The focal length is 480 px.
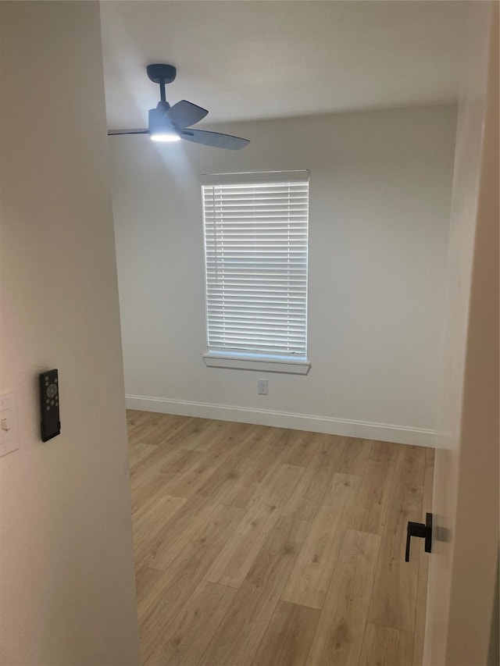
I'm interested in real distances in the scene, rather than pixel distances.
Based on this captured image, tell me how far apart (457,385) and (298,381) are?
3355 millimetres

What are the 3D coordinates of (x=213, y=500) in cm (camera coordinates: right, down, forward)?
(-22, 103, 294)

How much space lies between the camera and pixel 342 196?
354cm

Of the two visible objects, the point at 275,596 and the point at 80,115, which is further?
the point at 275,596

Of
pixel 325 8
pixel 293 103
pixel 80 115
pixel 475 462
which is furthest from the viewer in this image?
pixel 293 103

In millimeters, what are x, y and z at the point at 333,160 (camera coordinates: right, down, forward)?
(614, -1261, 3504)

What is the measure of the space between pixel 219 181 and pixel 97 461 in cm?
288

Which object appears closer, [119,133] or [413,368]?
[119,133]

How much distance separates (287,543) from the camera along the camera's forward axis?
2.54 metres

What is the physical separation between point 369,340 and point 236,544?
6.02 ft

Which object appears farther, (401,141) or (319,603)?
(401,141)

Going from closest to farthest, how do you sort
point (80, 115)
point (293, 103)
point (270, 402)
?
point (80, 115) → point (293, 103) → point (270, 402)

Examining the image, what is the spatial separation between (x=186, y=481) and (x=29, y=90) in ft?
8.56

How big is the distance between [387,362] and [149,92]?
8.06ft

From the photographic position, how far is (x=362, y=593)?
2.18 meters

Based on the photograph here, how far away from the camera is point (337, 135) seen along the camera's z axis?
136 inches

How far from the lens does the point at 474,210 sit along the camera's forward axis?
49cm

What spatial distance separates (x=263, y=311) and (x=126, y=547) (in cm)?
259

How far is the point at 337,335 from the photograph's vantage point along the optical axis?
3732mm

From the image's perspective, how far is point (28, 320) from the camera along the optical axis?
3.62 ft

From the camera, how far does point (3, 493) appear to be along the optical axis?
106 centimetres

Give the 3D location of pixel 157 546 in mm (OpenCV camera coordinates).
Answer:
(-483, 1113, 2502)

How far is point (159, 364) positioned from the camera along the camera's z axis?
4316mm
